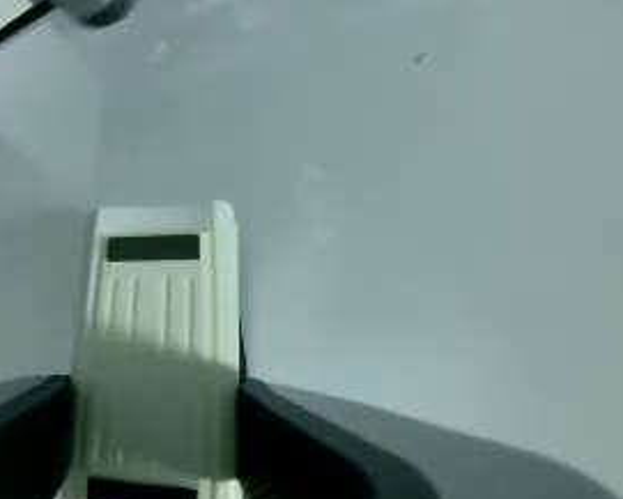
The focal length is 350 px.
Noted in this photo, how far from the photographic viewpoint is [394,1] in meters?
0.203

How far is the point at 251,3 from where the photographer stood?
0.228 meters

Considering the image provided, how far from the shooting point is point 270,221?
0.146 metres

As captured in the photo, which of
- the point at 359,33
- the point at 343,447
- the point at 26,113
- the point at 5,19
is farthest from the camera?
the point at 5,19

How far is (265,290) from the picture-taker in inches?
5.27

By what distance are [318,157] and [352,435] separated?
0.113 metres

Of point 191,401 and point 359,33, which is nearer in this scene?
point 191,401

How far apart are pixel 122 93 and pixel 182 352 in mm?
199

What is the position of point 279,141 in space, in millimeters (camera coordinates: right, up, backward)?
(-13, 52, -165)

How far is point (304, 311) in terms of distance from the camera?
0.129 meters

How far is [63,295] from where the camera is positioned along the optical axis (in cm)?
14.1

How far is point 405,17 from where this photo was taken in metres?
0.194

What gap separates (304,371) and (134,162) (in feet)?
0.466

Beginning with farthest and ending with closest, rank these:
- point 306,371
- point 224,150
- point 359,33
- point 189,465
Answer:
point 359,33, point 224,150, point 306,371, point 189,465

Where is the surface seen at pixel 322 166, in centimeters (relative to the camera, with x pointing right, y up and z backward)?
(0.6, 3.6, -15.5)

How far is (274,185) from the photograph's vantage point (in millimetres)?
154

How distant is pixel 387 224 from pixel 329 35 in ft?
0.422

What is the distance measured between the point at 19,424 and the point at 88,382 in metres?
0.031

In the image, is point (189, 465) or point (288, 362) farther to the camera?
point (288, 362)

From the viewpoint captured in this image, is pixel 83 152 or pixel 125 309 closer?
pixel 125 309

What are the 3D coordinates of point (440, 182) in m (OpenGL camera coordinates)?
(0.052, 0.025, -0.145)

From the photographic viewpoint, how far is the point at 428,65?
0.174 m

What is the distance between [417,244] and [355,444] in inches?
3.08
